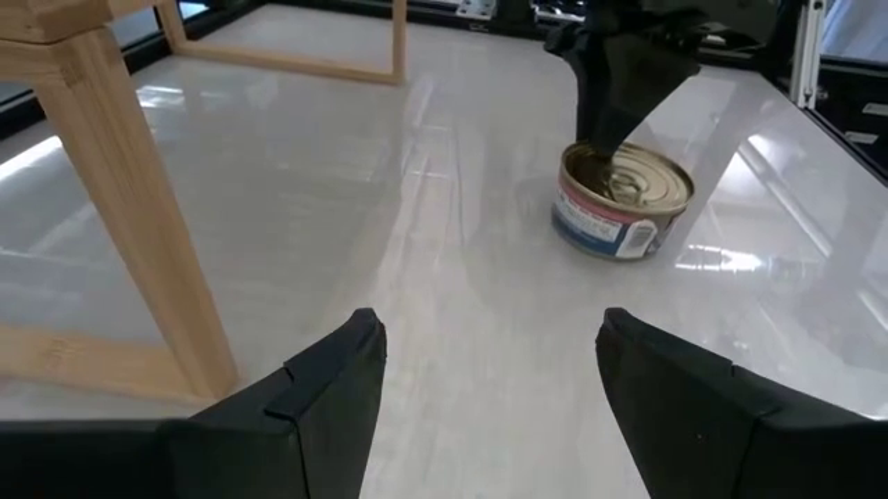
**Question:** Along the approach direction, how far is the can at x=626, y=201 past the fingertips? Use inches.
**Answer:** ~6.2 in

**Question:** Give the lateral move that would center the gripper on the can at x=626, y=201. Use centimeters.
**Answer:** right 9.2 cm

